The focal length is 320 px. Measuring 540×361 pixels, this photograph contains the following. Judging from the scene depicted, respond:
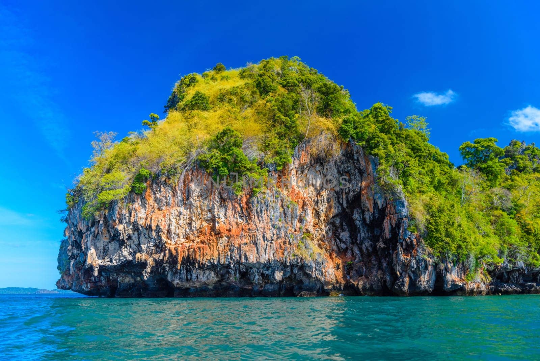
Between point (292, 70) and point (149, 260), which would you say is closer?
point (149, 260)

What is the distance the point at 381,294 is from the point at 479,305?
32.4 ft

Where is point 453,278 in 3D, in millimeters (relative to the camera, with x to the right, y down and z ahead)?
(14541, 7760, 25688)

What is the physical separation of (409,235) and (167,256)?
788 inches

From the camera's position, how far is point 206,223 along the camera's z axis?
1130 inches

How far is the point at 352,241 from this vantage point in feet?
101

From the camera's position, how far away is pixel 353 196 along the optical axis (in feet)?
102

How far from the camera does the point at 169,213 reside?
28516 millimetres

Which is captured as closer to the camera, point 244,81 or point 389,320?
point 389,320

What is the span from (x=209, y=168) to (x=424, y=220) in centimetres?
1882

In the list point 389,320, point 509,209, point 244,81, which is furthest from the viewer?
point 244,81

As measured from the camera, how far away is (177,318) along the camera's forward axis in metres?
14.8

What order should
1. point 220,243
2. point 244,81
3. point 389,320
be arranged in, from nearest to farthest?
point 389,320, point 220,243, point 244,81

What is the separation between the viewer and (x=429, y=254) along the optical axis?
25.5 m

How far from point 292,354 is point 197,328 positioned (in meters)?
5.09

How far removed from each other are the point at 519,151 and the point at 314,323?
50.3 meters

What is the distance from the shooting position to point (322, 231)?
3048cm

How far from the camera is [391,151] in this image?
94.3ft

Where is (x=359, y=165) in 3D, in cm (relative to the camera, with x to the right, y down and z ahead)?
(857, -146, 3081)

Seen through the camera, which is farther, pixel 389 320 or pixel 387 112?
pixel 387 112

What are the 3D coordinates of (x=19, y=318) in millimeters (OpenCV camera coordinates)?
(-13723, 7521, 17688)

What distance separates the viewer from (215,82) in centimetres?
4206

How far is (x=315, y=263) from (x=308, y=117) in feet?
46.9
